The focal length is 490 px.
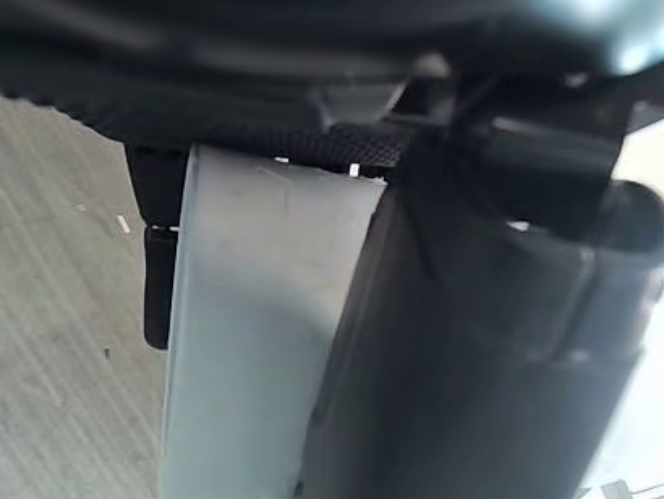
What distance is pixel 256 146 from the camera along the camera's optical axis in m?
0.09

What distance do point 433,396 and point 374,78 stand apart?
3.5 cm

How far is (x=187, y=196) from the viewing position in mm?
85

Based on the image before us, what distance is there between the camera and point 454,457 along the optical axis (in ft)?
0.18

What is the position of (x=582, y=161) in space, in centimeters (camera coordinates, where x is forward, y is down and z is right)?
(5.2, -0.9, 2.6)

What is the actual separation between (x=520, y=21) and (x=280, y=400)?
0.07 meters

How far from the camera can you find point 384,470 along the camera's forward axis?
6.0 centimetres

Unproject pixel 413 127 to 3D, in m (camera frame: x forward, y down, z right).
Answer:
(0.063, -0.015, 0.010)

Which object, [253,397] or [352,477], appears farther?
[253,397]

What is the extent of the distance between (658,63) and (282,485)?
89 millimetres

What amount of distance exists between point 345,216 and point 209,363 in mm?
37

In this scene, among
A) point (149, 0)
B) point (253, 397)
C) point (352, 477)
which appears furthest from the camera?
point (253, 397)

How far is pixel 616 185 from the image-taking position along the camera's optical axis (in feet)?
0.18

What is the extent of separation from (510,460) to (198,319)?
0.06 metres

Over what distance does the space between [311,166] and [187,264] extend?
0.103ft

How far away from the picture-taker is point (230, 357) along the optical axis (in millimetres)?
88

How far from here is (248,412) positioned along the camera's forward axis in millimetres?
90

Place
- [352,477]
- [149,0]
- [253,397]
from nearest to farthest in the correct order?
1. [149,0]
2. [352,477]
3. [253,397]

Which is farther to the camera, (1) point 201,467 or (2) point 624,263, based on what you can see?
(1) point 201,467

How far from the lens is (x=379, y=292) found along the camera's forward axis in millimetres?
60

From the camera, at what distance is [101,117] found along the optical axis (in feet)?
0.24

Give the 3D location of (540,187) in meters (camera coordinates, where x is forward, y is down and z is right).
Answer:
(0.052, -0.006, 0.022)

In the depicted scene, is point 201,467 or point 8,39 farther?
point 201,467
